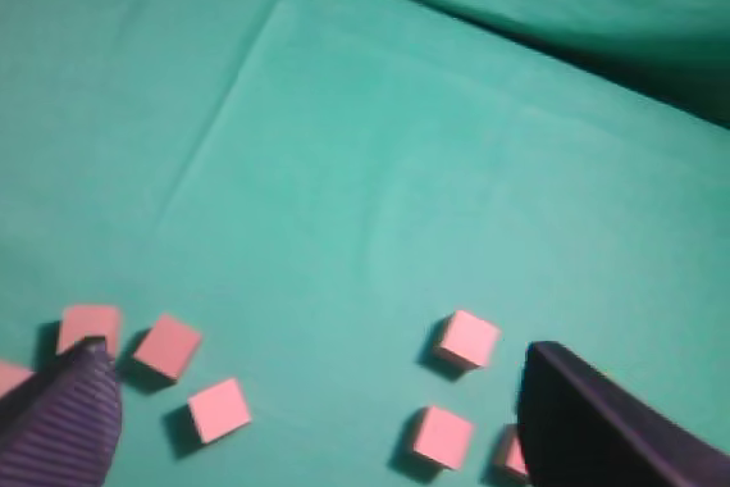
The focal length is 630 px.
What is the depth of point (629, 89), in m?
0.57
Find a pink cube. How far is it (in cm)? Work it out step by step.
Position in the image: (219, 409)
Opposite edges: (194, 421), (243, 399)
Span in the image = √((243 − 194)² + (421 − 399)²) = 54 px
True span ≈ 3.2 cm
Distance = focal length × true span / span in the image = 630 × 3.2 / 54 = 37.3 cm
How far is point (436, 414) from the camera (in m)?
0.40
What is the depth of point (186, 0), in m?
0.53
